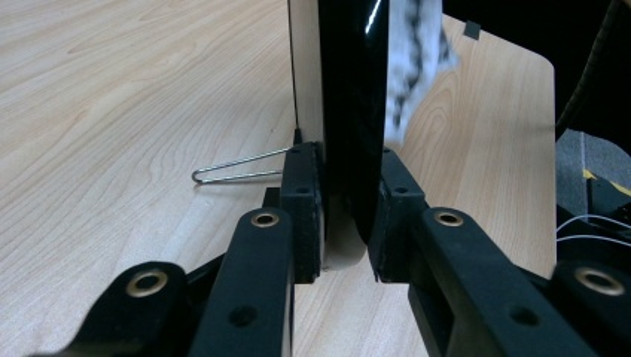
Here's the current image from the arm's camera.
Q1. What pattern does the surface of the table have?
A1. Light wood grain

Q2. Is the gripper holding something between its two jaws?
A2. Yes, the gripper is holding an object between its jaws.

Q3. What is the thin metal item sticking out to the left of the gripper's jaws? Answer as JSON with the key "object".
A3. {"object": "bent metal wire loop"}

Q4. the point seen at (417, 60) further from lens than the point seen at (354, 104)
True or false?
A4. true

